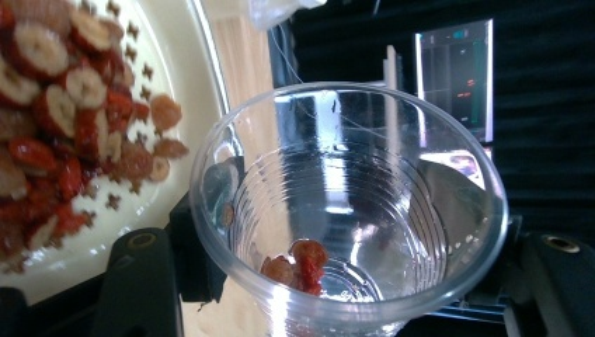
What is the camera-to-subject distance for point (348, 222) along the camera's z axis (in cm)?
15.6

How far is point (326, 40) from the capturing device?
2.011 meters

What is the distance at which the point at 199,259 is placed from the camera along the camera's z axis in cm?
7.5

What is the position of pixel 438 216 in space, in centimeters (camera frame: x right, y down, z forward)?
(4.9, 1.7, 10.6)

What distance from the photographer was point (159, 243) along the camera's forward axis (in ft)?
0.218

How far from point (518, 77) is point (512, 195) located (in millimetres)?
700

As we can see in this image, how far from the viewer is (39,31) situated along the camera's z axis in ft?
0.275

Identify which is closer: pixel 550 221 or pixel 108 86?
pixel 108 86

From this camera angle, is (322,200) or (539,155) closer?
(322,200)

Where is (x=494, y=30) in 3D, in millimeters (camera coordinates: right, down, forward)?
(1112, -776, 1702)

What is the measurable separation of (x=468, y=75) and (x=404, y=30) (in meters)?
0.465

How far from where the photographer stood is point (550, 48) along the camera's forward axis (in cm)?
165.3

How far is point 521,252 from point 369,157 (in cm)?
7.7

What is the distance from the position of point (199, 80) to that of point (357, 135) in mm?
85

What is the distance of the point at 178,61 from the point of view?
0.153m

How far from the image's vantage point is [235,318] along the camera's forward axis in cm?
39.2

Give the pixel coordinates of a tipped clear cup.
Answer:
(350, 211)

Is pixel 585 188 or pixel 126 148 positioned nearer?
pixel 126 148
